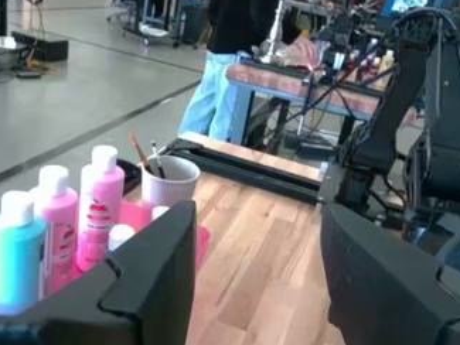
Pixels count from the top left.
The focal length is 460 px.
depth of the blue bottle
Around 40.4 cm.
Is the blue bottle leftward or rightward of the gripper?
From what I can see, left.
